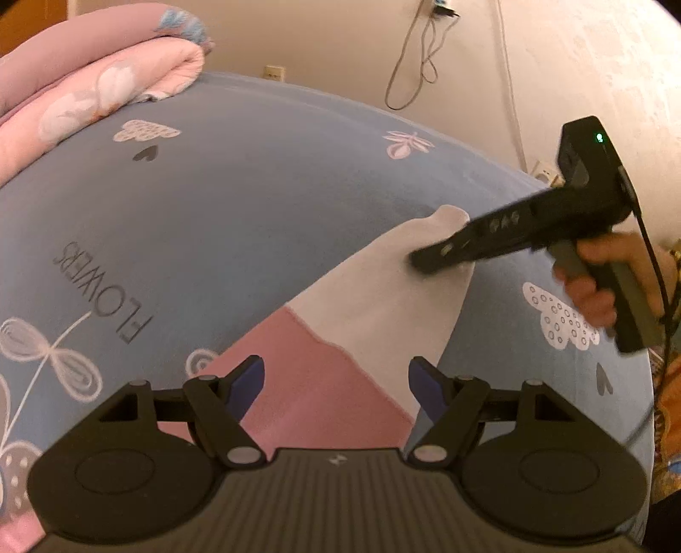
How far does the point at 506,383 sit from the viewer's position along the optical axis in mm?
218

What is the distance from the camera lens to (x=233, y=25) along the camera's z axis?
0.896 metres

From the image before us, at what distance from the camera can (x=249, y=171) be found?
322mm

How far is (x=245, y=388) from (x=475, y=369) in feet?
0.588

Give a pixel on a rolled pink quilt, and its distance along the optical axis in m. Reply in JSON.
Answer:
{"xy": [105, 93], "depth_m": 0.350}

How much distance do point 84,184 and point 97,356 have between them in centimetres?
24.0

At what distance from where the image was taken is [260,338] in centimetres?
20.0

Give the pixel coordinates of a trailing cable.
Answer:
(668, 323)

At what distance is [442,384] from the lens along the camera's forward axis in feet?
0.324

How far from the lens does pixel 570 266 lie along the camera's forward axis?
18.6cm

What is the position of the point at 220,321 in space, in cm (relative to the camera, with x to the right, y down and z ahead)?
(-8.1, 2.4, 21.0)

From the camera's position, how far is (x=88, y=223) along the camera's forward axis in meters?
0.242

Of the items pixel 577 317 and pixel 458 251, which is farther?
pixel 577 317

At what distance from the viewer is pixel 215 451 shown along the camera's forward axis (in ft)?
0.198

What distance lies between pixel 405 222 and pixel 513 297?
0.130 meters

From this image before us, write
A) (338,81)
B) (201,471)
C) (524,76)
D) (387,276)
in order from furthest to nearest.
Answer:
1. (338,81)
2. (524,76)
3. (387,276)
4. (201,471)

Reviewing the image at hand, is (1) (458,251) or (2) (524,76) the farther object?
(2) (524,76)

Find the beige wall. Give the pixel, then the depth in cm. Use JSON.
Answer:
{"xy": [554, 64], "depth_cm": 60.8}

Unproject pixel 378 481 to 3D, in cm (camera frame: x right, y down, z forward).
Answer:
(0.8, 3.8, 5.3)

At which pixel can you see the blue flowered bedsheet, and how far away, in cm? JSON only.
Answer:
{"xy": [256, 191], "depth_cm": 30.2}

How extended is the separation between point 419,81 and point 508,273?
84.8 cm
